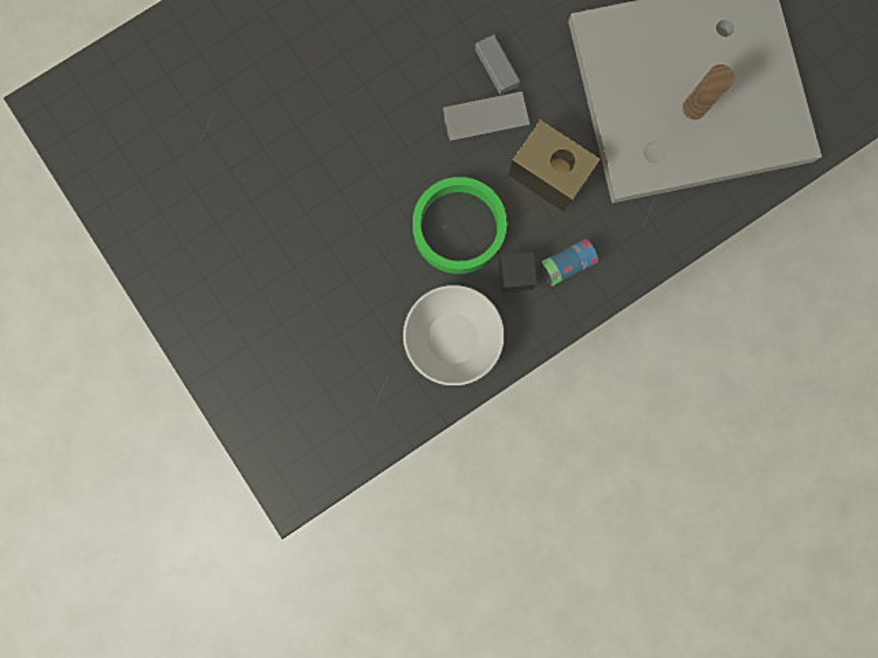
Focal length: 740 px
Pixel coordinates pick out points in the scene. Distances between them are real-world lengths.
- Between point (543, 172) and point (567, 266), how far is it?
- 9.2 cm
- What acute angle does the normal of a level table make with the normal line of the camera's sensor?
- 6°
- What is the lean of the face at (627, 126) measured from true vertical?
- 90°
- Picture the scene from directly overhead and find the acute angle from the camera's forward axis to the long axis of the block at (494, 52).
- 29°
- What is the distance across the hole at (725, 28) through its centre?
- 1.8 cm
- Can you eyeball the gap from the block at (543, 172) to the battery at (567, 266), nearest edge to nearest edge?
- 3.5 cm
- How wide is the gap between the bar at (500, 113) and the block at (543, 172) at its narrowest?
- 1.1 cm
